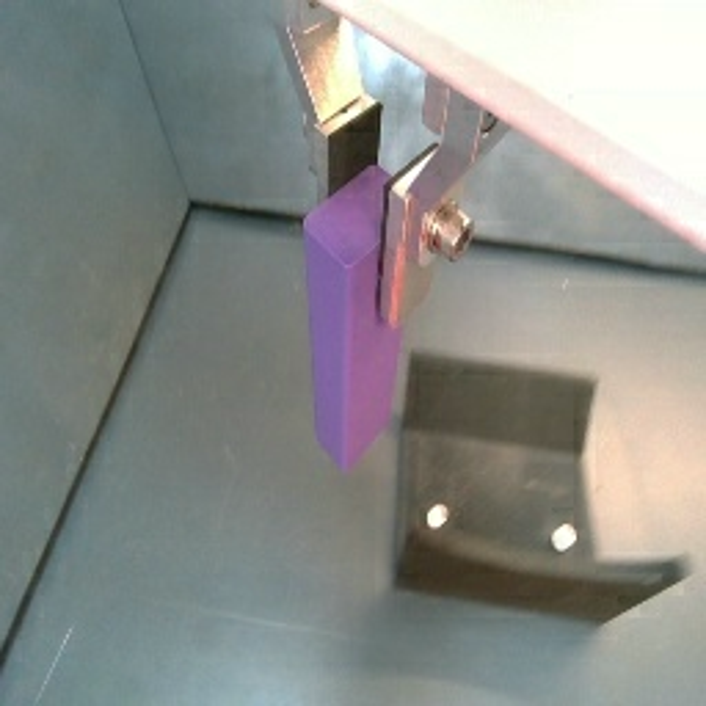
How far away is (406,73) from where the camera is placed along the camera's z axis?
35.9cm

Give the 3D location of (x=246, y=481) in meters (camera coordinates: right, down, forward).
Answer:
(-0.064, 0.062, 0.283)

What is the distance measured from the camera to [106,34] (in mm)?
356

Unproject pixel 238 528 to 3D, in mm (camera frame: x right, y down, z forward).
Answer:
(-66, 81, 269)

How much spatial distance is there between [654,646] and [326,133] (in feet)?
0.891

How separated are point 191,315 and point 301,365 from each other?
0.320 ft

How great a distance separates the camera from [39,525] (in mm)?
256

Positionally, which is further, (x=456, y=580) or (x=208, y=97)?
(x=208, y=97)

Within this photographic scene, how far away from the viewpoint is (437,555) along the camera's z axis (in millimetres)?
207

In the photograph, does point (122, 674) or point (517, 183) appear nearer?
point (122, 674)

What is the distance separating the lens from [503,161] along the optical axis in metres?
0.363

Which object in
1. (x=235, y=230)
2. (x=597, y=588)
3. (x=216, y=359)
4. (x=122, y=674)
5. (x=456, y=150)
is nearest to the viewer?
(x=456, y=150)

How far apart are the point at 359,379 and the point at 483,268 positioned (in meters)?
0.240

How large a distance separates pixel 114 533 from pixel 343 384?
0.626 ft

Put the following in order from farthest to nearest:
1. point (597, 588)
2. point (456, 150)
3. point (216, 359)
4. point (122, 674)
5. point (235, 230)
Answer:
point (235, 230) → point (216, 359) → point (122, 674) → point (597, 588) → point (456, 150)

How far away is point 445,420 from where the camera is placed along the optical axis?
0.289 meters

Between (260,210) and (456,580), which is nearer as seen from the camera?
(456,580)

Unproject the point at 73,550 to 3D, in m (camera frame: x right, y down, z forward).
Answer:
(-0.166, 0.089, 0.262)

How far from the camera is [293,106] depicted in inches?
14.63

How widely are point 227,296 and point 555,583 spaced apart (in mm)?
274

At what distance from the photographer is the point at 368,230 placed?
0.433 ft

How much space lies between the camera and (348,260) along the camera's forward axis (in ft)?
0.416

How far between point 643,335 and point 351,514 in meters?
0.257
